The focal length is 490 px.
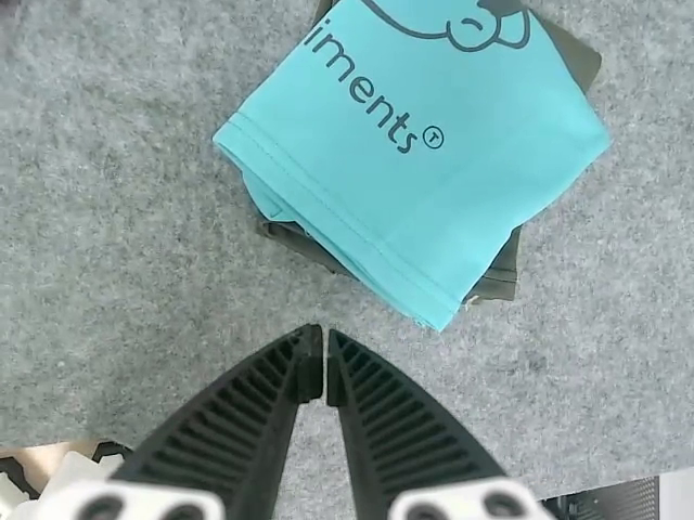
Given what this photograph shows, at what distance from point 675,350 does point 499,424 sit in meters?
0.144

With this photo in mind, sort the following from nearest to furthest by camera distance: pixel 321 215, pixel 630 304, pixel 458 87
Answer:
pixel 321 215, pixel 458 87, pixel 630 304

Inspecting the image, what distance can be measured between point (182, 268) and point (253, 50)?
12.0cm

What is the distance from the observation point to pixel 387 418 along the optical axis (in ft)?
0.327

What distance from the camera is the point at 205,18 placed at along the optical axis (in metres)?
0.248

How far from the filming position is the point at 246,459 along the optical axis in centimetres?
8.6

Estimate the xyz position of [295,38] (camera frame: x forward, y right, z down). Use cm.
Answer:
(26.0, -3.3, -11.8)

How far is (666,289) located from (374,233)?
0.241m

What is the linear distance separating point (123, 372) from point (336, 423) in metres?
0.124

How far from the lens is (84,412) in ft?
0.849

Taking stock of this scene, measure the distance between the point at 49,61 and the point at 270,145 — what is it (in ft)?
0.384

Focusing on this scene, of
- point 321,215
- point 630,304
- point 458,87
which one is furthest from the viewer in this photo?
point 630,304

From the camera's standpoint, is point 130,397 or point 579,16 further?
point 579,16

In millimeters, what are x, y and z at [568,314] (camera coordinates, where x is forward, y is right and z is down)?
(329, 142, 36)

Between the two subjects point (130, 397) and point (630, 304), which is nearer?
point (130, 397)

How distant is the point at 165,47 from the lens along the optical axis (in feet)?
0.806

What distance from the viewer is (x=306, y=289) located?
281 millimetres

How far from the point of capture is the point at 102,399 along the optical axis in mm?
260

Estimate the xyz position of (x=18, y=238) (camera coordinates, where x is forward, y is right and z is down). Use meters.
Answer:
(0.241, -0.167, -0.011)

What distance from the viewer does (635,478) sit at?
0.359 meters

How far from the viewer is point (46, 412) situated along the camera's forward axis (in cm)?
25.4

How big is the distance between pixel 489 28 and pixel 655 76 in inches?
5.60

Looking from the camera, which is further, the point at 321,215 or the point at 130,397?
the point at 130,397
